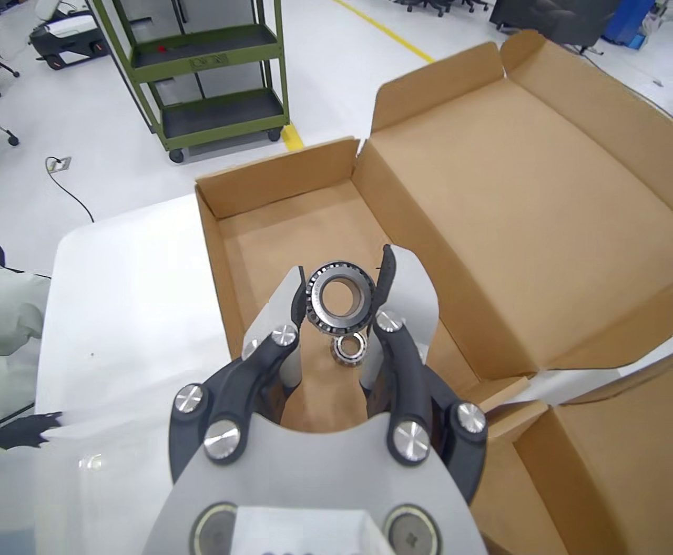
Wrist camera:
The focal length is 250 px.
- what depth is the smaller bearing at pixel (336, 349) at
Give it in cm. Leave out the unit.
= 23.6
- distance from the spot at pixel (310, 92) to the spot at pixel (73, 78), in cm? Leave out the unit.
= 202.9
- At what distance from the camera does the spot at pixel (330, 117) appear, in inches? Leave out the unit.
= 55.1
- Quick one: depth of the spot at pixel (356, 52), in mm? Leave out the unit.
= 1805
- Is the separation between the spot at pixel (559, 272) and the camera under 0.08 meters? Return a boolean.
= false
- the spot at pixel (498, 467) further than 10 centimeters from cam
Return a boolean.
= true
